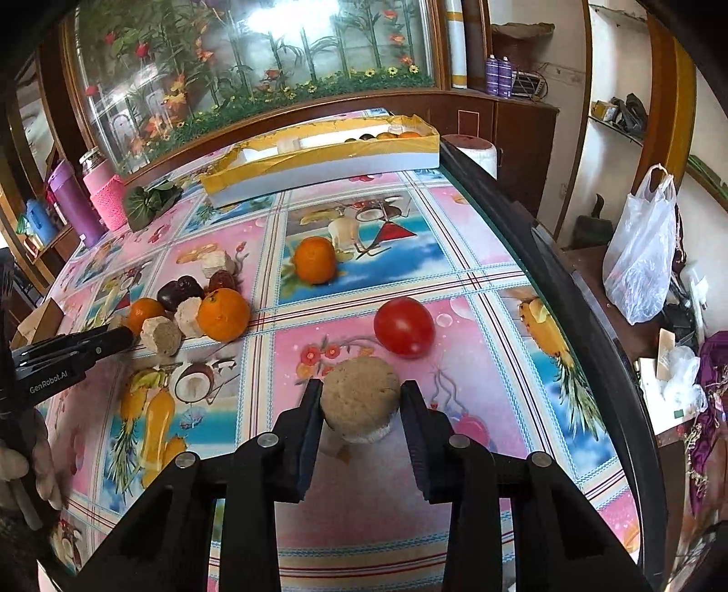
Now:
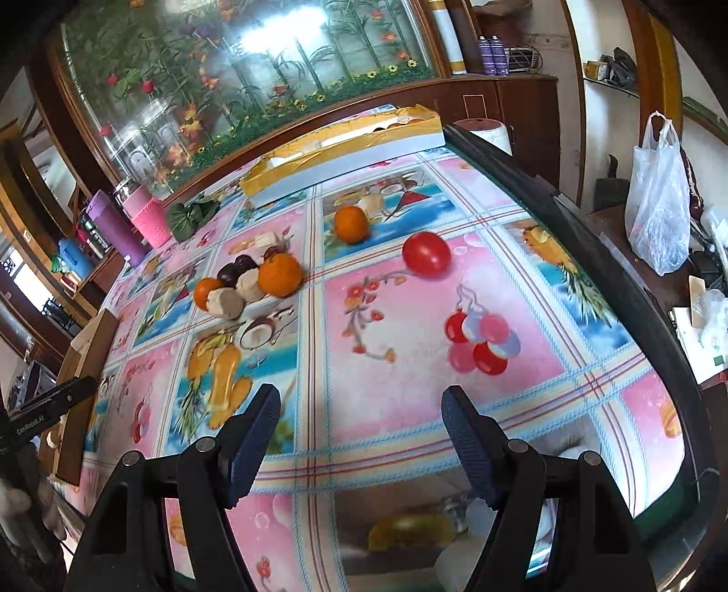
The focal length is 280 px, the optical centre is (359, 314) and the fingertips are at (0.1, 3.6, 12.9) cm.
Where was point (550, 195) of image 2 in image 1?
[552, 255]
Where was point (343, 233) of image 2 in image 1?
[305, 269]
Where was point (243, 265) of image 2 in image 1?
[185, 290]
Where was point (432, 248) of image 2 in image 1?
[412, 324]
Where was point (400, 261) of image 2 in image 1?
[369, 324]
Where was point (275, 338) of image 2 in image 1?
[212, 396]
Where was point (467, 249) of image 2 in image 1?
[452, 319]
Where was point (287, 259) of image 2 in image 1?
[232, 298]
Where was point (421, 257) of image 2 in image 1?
[397, 333]
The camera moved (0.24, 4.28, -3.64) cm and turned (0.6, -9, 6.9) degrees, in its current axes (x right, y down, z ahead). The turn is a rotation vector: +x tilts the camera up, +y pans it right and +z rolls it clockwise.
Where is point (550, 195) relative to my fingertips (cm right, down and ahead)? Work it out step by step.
In image 1: (552, 255)
Lens distortion: too large to triangulate
Estimated depth ≈ 18.0 cm
Right of the camera ≈ 16.1 cm
Down from the camera ≈ -10.0 cm
Offset = (right, down, depth) - fingertips = (16.1, -10.0, 18.0) - (0.1, 3.6, 12.9) = (16.0, -13.6, 5.1) cm
Would closing now pinch that exact spot? no
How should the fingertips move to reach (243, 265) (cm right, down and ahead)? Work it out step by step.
In image 1: (185, 290)
Lens distortion: too large to triangulate
Estimated depth ≈ 24.0 cm
Right of the camera ≈ -10.7 cm
Down from the camera ≈ -4.5 cm
Offset = (right, down, depth) - fingertips = (-10.7, -4.5, 24.0) - (0.1, 3.6, 12.9) = (-10.8, -8.1, 11.1) cm
Would closing now pinch that exact spot? no
